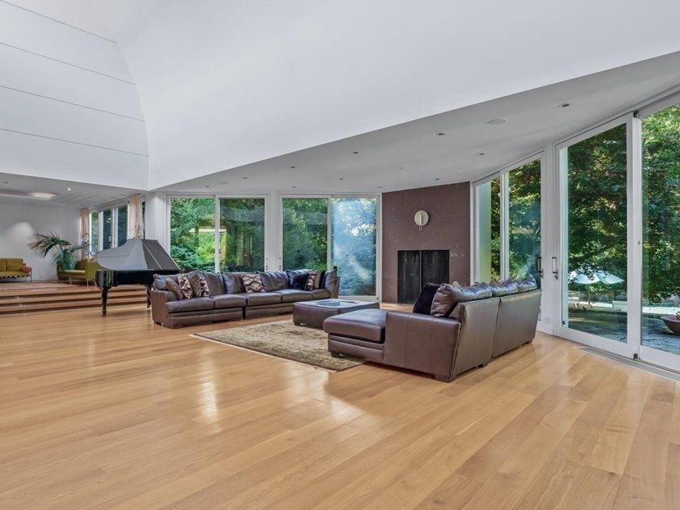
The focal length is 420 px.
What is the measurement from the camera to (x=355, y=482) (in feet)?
6.51

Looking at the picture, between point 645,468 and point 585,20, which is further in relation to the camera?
point 585,20

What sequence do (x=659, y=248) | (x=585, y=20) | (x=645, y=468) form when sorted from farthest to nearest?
(x=659, y=248) → (x=585, y=20) → (x=645, y=468)

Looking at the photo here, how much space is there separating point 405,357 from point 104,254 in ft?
22.2

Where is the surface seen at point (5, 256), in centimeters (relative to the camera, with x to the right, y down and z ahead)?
(-977, 4, 1146)

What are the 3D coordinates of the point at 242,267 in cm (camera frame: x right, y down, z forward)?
(-246, 33, 1025)

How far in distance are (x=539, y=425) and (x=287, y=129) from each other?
5005mm

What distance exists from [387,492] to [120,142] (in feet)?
29.9

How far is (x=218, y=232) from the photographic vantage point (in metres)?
10.2

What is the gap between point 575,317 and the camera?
5.78 meters

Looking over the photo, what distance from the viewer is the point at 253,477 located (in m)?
1.99

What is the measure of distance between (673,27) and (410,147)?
3380mm

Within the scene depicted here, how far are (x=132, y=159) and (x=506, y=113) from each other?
7643 mm

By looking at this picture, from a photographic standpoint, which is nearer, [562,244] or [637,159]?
[637,159]

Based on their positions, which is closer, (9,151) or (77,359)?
(77,359)

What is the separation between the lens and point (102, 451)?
220cm

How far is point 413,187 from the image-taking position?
10.00m

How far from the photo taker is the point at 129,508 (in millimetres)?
1690

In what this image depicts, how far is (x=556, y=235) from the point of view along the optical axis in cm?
604

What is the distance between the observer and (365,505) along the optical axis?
5.91 ft

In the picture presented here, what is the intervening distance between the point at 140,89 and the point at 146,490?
8795 millimetres

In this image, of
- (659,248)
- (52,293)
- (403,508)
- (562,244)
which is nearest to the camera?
(403,508)

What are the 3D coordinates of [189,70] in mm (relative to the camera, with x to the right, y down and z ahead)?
(-2680, -3259, 7320)
